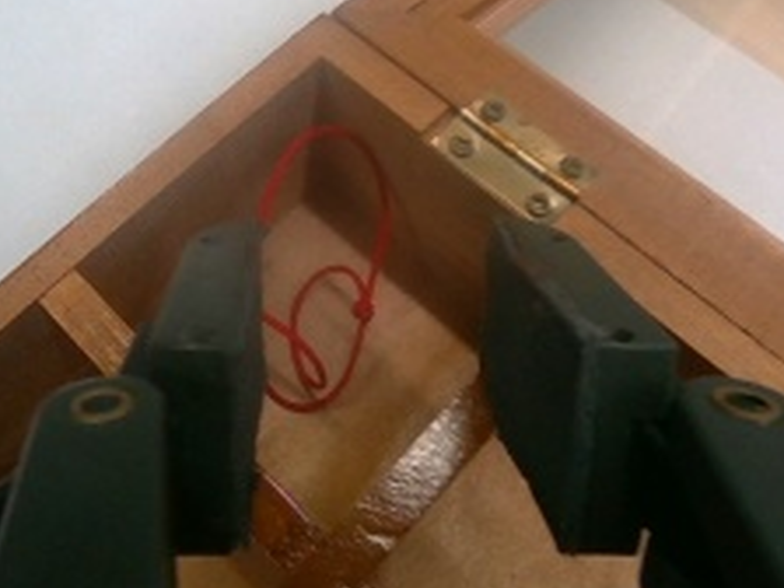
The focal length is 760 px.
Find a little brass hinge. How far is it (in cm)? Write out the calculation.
Position in the image: (502, 148)
Edges: (455, 116), (569, 202)
Size in pixels = sqrt((569 - 455)^2 + (202 - 116)^2) = 143 px
Physical size ≈ 2.4 cm
Depth = focal length * physical size / size in pixels = 760 * 2.4 / 143 = 12.8 cm
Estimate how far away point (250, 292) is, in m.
0.085
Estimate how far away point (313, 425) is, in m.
0.158
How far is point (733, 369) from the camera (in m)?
0.108
